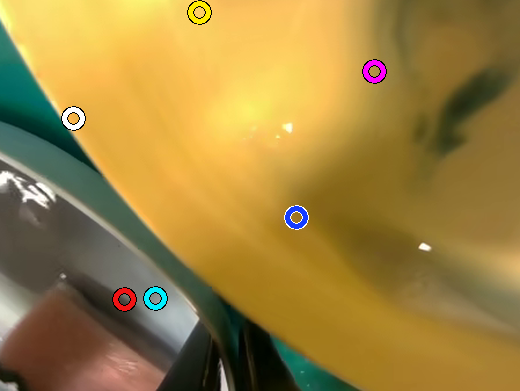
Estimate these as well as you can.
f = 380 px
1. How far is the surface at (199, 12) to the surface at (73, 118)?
Estimated: 0.040 metres.
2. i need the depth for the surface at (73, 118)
Depth: 0.086 metres.
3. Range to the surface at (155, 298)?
It's about 0.107 metres away.
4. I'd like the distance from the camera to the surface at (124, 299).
Depth: 0.109 metres.
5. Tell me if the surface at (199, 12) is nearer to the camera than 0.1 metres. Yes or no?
yes
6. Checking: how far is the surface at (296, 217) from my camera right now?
Its depth is about 0.087 metres.
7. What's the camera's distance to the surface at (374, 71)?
I'd say 0.070 metres.
